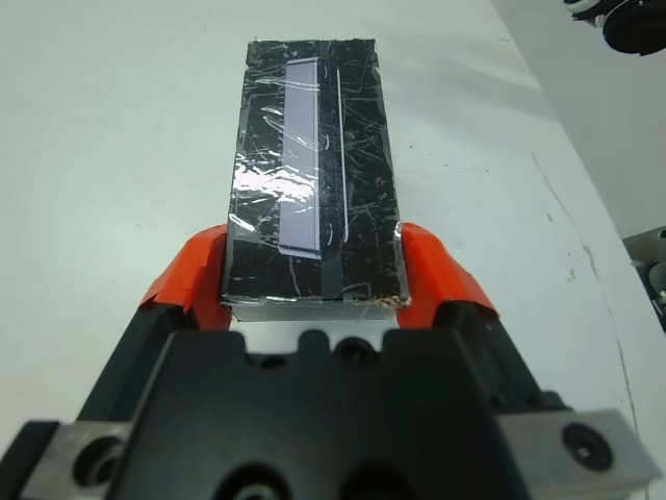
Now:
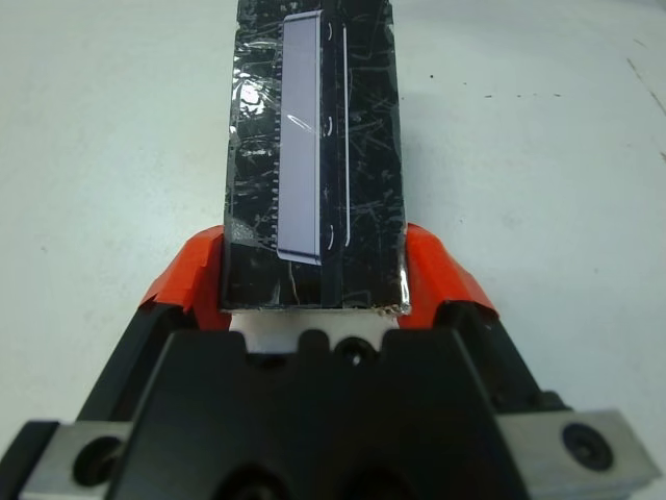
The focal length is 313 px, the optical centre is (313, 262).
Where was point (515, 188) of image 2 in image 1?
[468, 224]
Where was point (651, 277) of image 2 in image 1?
[548, 285]
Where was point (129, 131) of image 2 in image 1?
[196, 146]
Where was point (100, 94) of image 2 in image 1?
[167, 112]
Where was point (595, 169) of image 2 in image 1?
[515, 219]
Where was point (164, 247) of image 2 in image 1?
hidden
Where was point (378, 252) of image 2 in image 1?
moved
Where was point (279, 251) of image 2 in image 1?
moved
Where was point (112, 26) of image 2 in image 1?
[169, 58]
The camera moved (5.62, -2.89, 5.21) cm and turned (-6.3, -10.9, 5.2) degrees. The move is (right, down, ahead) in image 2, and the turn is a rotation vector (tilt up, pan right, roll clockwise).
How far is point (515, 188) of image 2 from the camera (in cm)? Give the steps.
Match in image 1: (468, 224)
Lens distortion: small
With the camera's turn undone = (468, 224) rotated by (6.3, 10.9, -5.2) degrees = (549, 162)
Shift in x = 549 - 515 = 34 px
Pixels from centre = 549 - 313 = 236 px
Depth = (focal length * move right - pixels from centre * move ahead) / shift = (313 * 5.62 - 236 * 5.21) / 34 = (1759.06 - 1229.56) / 34 = 529.5 / 34 = 15.6 cm
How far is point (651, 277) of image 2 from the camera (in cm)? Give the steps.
Match in image 1: (548, 285)
Lens distortion: too large to triangulate
Depth ~ 13.1 cm
